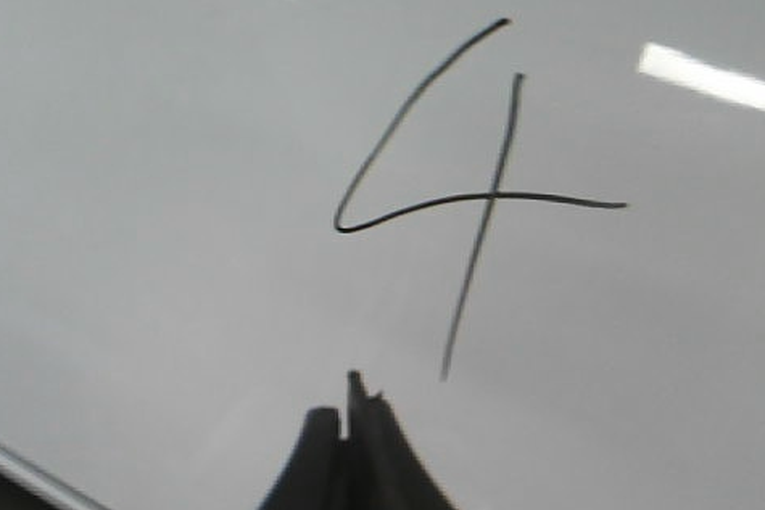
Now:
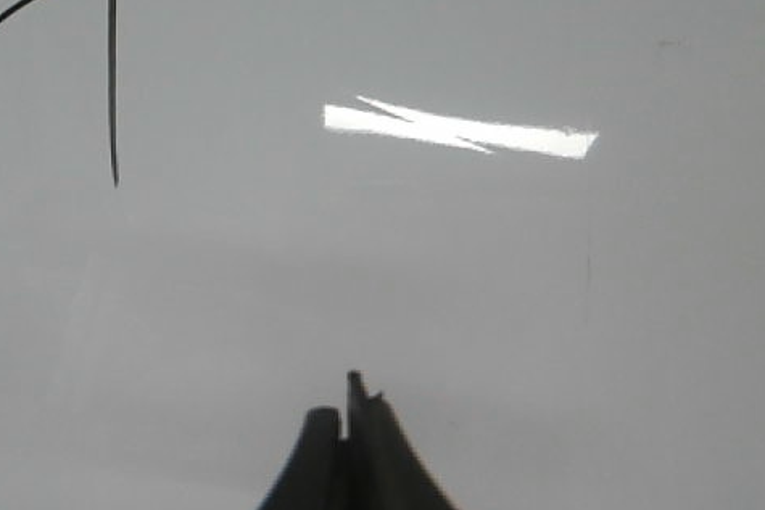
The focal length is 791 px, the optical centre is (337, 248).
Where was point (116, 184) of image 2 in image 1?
[444, 379]
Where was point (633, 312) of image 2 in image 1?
out of view
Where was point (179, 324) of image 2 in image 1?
[472, 509]
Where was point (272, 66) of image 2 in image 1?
[617, 326]
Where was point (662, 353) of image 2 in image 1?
out of view
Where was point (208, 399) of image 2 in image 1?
out of view
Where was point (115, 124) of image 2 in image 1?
[458, 331]
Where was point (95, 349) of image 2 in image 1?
hidden
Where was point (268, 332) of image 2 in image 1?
out of view
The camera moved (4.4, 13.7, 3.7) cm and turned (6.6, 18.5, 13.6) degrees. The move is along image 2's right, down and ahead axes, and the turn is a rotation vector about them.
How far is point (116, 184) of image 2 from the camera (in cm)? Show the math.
In image 1: (444, 379)
Lens distortion: small
Without the rotation = (444, 379) rotated by (-6.6, -18.5, -13.6) degrees = (228, 476)
Disparity in y = 476 - 184 = 292 px
Pixels from centre = 476 - 248 = 228 px
Depth = (focal length × move down - pixels from centre × move ahead) / disparity = (791 × 13.7 - 228 × 3.7) / 292 = (10836.7 - 843.6) / 292 = 9993.1 / 292 = 34.2 cm
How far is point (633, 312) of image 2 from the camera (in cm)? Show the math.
In image 1: out of view, so can't triangulate
Estimated depth ≈ 33.5 cm
